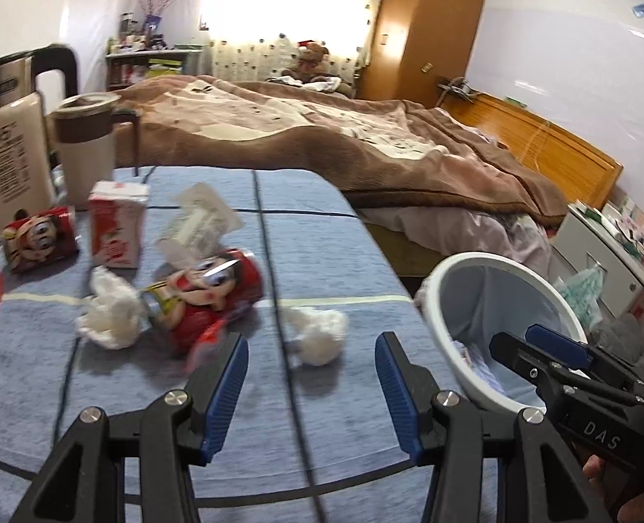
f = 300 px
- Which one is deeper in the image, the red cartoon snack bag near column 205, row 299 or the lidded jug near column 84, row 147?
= lidded jug
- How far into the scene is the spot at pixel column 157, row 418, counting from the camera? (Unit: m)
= 0.064
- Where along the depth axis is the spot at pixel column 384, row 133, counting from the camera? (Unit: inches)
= 47.4
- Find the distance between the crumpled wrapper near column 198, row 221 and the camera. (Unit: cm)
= 24.1
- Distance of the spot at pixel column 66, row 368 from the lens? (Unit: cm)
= 14.8
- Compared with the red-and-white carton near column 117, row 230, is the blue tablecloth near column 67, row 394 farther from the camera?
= no
